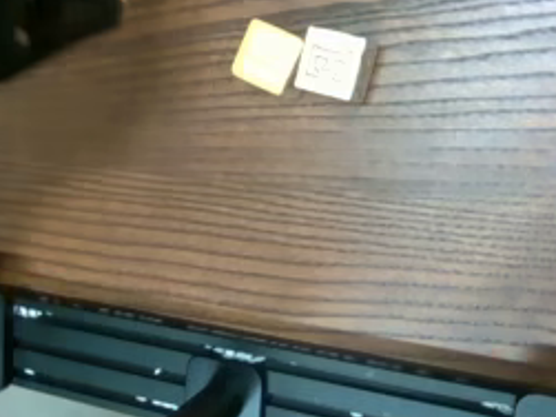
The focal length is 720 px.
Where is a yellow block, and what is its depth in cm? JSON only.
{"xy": [271, 49], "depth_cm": 35.8}
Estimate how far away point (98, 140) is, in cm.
44.0
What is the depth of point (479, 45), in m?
0.349
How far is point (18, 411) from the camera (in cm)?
167.0
